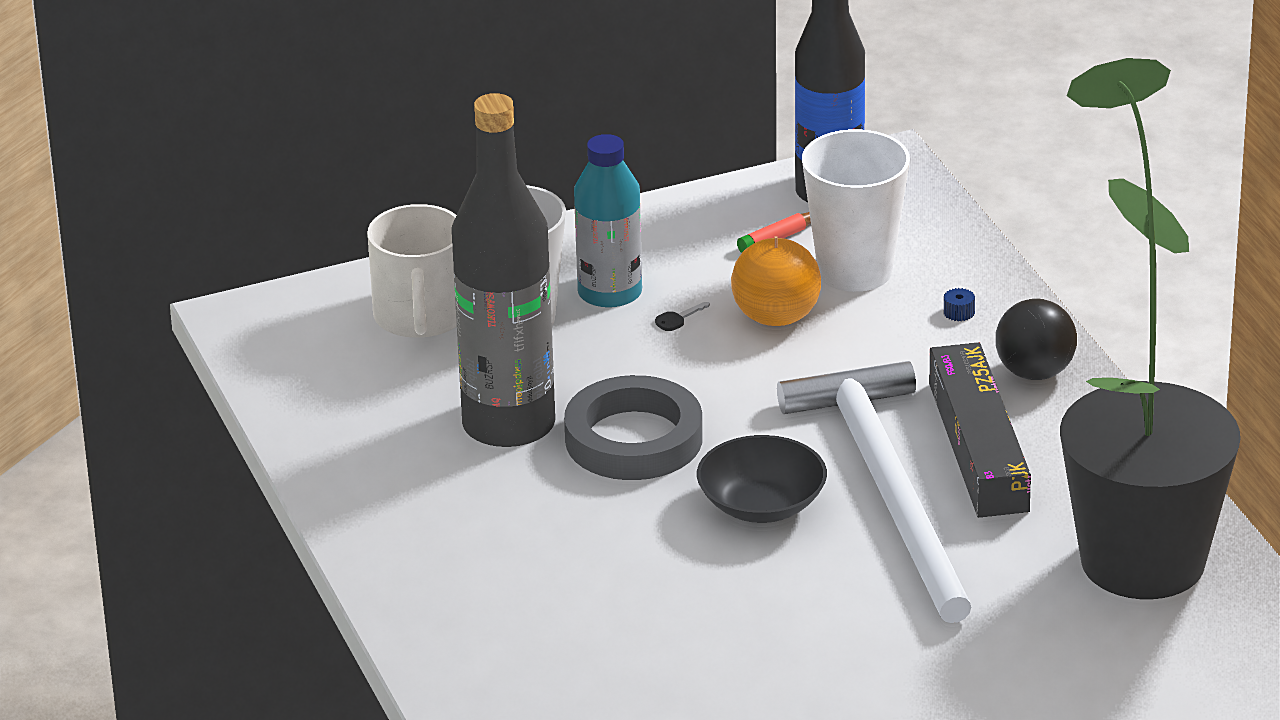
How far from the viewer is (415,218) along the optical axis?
12.236ft

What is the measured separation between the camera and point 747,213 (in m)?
3.850

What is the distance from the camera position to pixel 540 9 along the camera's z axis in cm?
415.2

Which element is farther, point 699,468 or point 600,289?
point 600,289

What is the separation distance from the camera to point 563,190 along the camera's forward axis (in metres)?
4.274

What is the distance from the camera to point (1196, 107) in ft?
18.753

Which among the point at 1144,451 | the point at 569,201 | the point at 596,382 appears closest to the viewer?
the point at 1144,451

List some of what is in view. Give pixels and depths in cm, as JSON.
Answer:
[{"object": "gear", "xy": [959, 304], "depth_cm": 370.0}, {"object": "hammer", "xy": [884, 465], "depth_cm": 350.4}]

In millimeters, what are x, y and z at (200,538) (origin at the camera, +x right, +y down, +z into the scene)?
(-428, 174, 4335)

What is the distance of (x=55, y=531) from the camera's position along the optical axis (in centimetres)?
502.9

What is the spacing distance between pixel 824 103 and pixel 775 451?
0.397 metres

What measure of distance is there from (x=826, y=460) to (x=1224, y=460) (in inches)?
14.25

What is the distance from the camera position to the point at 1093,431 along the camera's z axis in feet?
11.054

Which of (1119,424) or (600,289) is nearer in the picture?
(1119,424)

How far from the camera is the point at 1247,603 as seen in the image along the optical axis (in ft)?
11.125

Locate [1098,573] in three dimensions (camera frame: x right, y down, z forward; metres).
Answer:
(0.351, 0.163, 3.402)

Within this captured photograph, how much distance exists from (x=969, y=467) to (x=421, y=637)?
0.459 m

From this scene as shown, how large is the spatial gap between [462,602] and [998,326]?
20.54 inches
